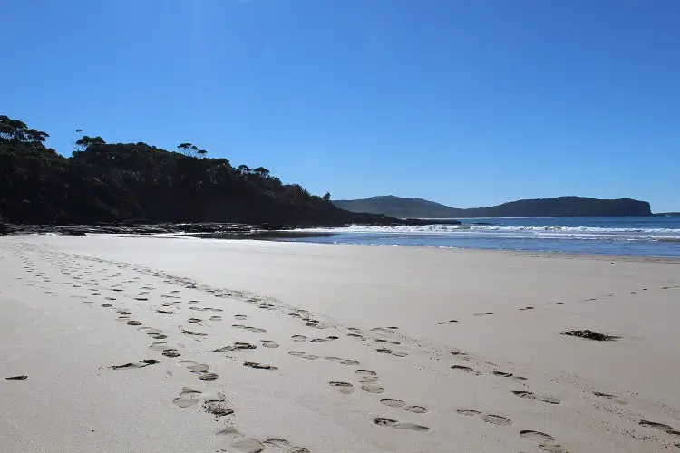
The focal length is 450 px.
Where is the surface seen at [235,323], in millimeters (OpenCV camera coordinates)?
(-1029, 958, 4457)

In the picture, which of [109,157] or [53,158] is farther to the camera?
[109,157]

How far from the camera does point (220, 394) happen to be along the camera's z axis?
8.54ft

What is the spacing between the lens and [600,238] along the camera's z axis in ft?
83.7

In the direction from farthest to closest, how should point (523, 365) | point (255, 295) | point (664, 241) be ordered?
point (664, 241), point (255, 295), point (523, 365)

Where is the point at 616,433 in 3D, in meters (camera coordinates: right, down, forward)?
(1.39, 1.05, 2.29)

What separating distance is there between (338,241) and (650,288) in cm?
1947

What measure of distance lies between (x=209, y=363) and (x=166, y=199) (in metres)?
71.0

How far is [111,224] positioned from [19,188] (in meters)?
13.3

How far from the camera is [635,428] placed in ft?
7.68

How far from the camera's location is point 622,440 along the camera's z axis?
2.22 metres

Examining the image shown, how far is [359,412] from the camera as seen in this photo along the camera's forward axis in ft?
7.95

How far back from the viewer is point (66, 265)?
936 centimetres

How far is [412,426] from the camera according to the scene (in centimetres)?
228

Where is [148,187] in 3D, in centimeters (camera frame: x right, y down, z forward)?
(-2896, -582, 6850)

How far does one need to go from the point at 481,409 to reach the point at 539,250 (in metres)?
16.3

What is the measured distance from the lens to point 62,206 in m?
49.0

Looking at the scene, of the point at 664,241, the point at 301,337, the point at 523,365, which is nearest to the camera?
the point at 523,365

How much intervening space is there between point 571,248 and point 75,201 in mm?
51072

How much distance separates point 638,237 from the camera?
2523cm

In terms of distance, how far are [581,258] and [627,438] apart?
1253cm

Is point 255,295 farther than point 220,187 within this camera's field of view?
No

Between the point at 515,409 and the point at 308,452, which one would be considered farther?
the point at 515,409
